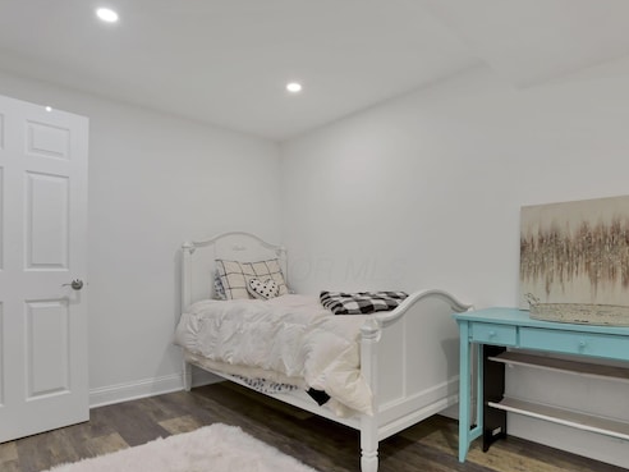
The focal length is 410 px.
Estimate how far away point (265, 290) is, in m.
3.613
